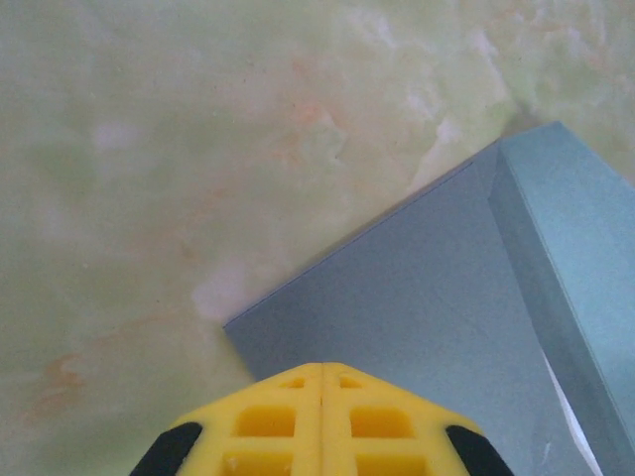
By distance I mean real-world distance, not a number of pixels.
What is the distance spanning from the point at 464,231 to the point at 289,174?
5.8 centimetres

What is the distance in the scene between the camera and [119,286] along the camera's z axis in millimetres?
92

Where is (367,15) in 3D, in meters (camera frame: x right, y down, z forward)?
(0.015, -0.067, 0.117)

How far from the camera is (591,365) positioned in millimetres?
139

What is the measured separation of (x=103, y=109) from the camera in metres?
0.091

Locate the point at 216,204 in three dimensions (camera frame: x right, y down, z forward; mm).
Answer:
(-26, -8, 101)

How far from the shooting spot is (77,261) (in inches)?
3.51

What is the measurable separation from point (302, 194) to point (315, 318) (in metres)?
0.034

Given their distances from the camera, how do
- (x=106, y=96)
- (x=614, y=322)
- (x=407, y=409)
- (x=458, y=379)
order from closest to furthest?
(x=407, y=409) → (x=106, y=96) → (x=458, y=379) → (x=614, y=322)

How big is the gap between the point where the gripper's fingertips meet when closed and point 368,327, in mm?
19

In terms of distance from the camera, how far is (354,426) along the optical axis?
2.81 inches

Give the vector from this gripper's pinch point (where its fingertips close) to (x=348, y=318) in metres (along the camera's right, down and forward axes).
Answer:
(0.007, -0.008, 0.010)

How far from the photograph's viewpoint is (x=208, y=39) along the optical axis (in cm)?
10.0

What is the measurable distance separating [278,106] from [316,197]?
2.7 cm

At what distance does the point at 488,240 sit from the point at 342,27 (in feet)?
0.263

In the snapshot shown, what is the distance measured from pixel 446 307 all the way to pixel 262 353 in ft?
0.187

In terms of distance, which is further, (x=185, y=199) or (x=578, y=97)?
(x=578, y=97)

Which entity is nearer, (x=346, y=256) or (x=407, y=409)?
(x=407, y=409)

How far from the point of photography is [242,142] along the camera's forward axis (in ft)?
0.338

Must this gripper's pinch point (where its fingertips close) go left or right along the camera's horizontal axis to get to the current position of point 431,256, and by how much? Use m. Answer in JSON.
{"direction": "right", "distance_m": 0.033}

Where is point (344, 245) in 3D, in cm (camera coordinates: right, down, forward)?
(0.8, 0.2, 11.3)

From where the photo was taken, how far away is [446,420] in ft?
0.214

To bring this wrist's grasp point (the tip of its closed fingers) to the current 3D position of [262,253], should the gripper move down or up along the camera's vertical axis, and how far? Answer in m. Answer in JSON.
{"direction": "up", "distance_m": 0.026}

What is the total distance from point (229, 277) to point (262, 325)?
0.050 feet

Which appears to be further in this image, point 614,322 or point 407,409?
point 614,322

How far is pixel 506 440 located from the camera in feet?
0.423

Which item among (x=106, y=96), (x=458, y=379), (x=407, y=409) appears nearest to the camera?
(x=407, y=409)
